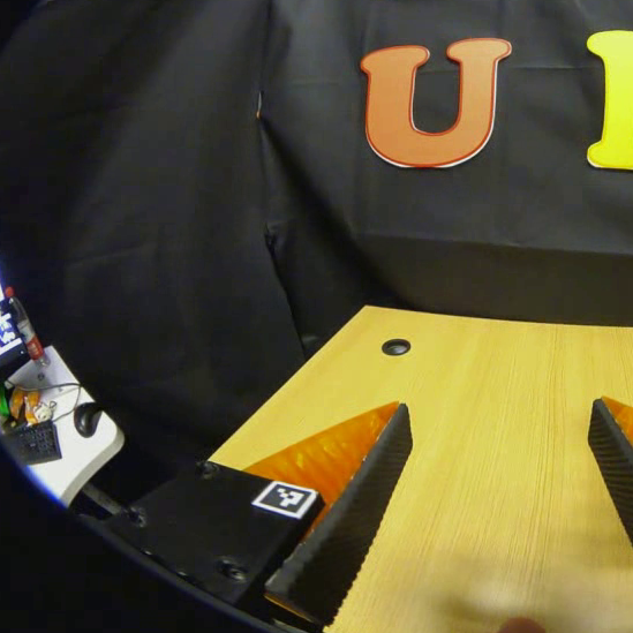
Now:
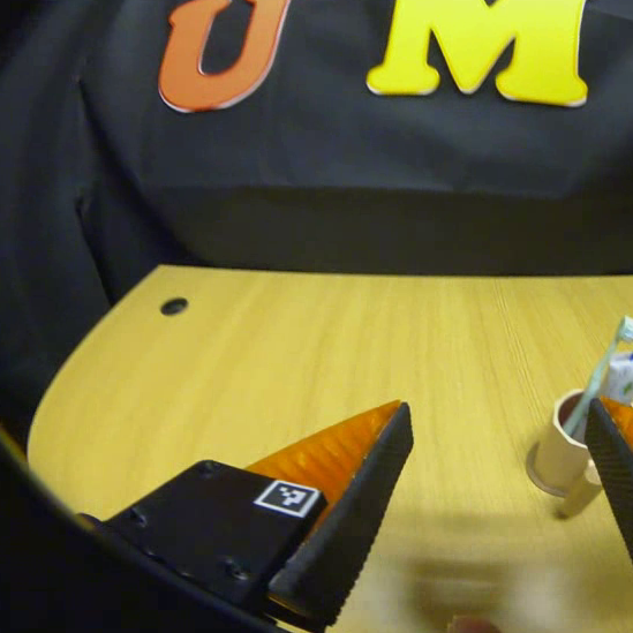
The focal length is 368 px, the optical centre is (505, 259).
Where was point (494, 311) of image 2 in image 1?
out of view
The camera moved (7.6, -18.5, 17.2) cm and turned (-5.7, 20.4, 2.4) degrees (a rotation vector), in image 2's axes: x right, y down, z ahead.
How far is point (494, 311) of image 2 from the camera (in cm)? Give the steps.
In image 1: out of view, so can't triangulate
Depth ≈ 60.4 cm
